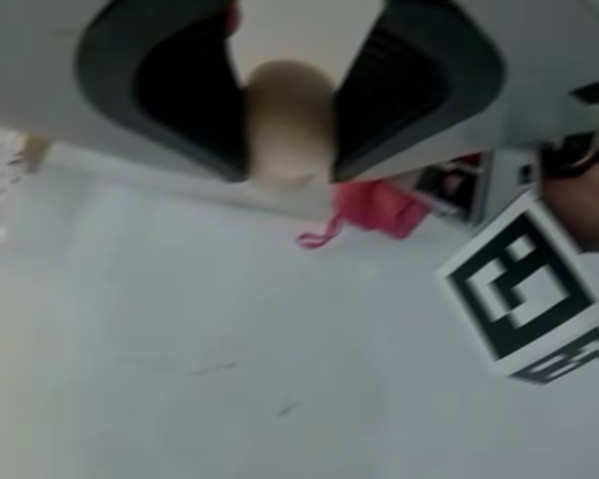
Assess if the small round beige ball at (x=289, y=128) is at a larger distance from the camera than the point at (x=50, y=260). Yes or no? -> no
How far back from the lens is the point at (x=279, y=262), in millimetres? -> The distance from the camera to the point at (x=279, y=262) is 303 mm.
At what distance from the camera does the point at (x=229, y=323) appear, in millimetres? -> The camera is separated from the point at (x=229, y=323) by 258 mm.
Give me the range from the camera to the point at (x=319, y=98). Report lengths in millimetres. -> The point at (x=319, y=98) is at a depth of 108 mm.
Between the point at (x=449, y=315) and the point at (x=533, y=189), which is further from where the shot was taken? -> Comparing how far the point at (x=533, y=189) and the point at (x=449, y=315) are from the camera, the farther is the point at (x=449, y=315).
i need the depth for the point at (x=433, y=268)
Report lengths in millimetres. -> From the lens, the point at (x=433, y=268) is about 368 mm away.
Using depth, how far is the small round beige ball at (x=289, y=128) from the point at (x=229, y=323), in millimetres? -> The real-world distance between the small round beige ball at (x=289, y=128) and the point at (x=229, y=323) is approximately 204 mm.
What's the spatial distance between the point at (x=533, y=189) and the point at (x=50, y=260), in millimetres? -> Measured point to point, the point at (x=533, y=189) and the point at (x=50, y=260) are 371 mm apart.
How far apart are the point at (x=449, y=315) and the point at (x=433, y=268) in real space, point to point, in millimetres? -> The real-world distance between the point at (x=449, y=315) and the point at (x=433, y=268) is approximately 65 mm.
